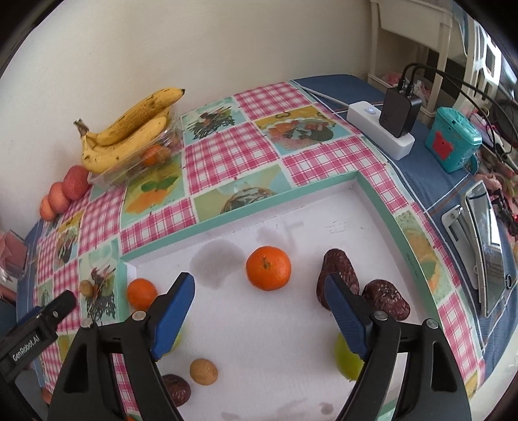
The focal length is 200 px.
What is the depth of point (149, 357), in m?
0.047
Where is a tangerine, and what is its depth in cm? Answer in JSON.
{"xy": [268, 266], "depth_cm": 15.6}
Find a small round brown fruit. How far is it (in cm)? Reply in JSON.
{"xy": [204, 371], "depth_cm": 12.9}
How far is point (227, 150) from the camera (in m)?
0.269
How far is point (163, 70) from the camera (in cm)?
27.1
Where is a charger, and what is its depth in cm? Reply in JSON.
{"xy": [400, 110], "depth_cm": 17.5}
